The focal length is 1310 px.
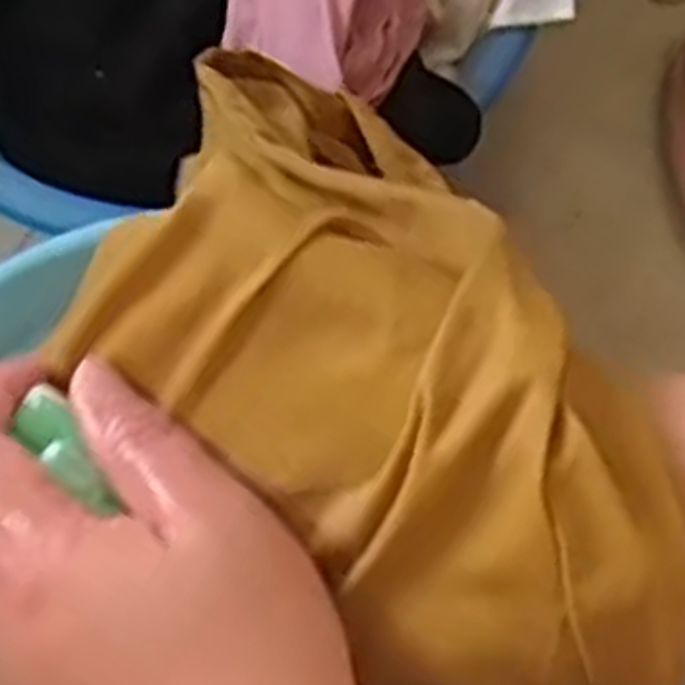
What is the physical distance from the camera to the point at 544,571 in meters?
0.277

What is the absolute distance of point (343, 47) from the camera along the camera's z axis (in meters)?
0.580

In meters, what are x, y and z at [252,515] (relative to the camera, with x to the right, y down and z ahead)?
(-0.020, 0.038, 0.296)

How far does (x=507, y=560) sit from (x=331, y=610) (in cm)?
4.3

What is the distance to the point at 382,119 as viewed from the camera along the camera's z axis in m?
0.586

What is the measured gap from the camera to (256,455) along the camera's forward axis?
300 mm

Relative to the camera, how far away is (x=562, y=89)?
743 millimetres

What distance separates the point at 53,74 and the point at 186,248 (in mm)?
387

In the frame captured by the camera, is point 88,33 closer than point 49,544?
No

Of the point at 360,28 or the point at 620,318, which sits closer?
the point at 360,28

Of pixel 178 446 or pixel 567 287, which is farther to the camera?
pixel 567 287

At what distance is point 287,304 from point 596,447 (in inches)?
2.87

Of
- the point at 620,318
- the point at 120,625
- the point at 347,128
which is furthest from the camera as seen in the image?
the point at 620,318

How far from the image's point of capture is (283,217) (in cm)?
28.4

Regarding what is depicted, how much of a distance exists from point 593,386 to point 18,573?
0.129 metres

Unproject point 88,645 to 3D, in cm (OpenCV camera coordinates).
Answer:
(-5.3, 6.3, 27.9)

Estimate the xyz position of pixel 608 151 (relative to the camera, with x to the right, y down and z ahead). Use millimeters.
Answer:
(152, -109, 736)

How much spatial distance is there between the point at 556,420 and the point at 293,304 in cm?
6.2

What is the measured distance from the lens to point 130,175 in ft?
2.061

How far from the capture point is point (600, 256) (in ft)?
2.393

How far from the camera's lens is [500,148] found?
0.739m

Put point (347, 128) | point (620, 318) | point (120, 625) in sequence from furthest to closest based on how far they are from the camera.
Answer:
point (620, 318) → point (347, 128) → point (120, 625)
